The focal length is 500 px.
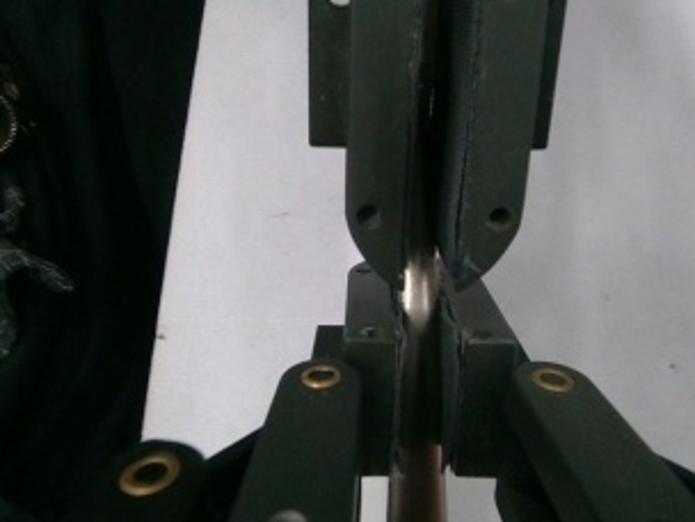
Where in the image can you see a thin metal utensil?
(419, 296)

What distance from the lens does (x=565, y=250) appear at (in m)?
0.13

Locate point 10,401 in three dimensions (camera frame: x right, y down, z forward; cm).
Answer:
(-13.8, 5.8, 20.5)

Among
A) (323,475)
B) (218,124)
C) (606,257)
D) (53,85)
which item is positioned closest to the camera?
(323,475)

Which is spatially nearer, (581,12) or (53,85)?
(581,12)

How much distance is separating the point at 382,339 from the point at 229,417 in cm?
6.6

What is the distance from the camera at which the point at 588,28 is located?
150 mm

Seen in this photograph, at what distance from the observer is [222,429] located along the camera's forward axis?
0.402 feet

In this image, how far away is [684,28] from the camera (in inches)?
5.82

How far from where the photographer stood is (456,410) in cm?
7.1

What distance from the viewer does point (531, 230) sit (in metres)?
0.13

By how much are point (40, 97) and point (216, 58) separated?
13.8 cm

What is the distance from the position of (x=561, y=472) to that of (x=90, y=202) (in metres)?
0.24

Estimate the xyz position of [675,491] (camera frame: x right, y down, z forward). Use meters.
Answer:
(0.031, 0.022, 0.047)

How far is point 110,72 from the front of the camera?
25.0 cm

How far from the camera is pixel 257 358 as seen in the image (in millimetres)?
127

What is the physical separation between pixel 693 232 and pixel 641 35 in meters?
0.06
